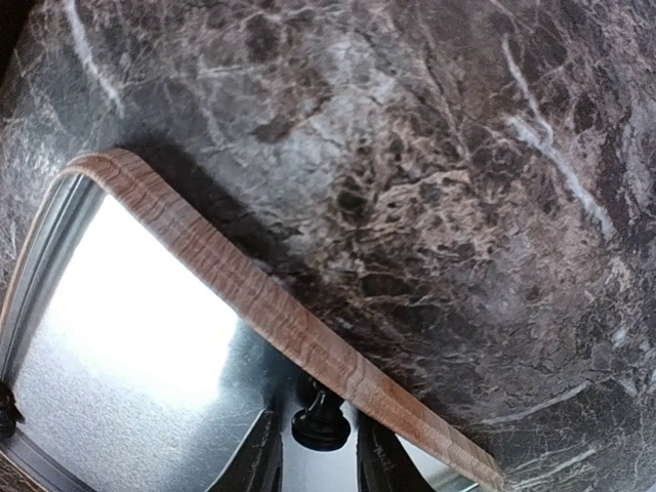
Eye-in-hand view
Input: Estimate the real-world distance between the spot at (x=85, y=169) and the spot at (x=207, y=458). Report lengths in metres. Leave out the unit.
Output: 0.100
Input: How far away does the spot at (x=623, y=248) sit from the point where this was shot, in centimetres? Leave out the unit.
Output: 7.6
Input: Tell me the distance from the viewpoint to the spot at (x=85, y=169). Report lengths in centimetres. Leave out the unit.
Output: 6.2
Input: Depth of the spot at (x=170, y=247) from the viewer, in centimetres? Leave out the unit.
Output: 6.4
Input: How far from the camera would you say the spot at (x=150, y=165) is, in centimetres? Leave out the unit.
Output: 7.4
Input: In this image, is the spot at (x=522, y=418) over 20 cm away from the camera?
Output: No.
